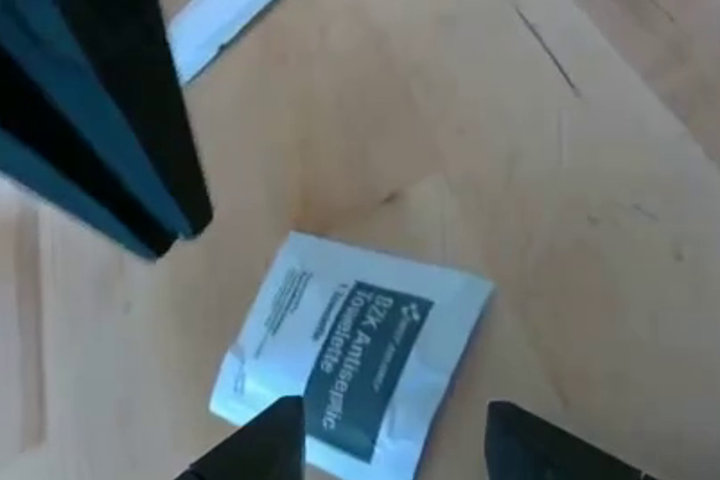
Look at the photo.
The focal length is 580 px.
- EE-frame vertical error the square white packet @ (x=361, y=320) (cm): up by 1.2
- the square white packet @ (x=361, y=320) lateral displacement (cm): left by 0.7
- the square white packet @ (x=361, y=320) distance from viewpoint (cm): 12.9
